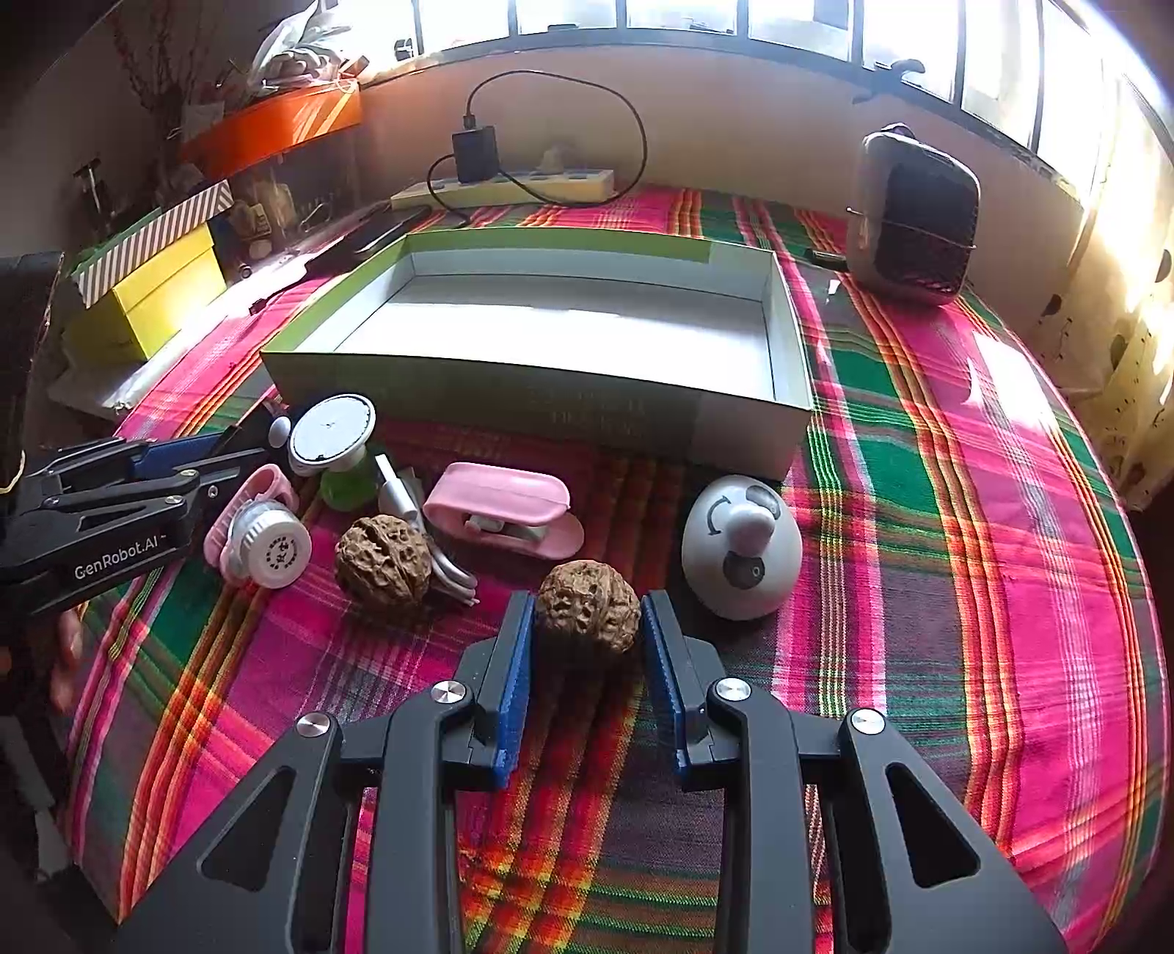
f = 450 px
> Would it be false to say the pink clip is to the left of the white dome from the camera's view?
No
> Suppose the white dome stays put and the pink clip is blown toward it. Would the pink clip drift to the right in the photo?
Yes
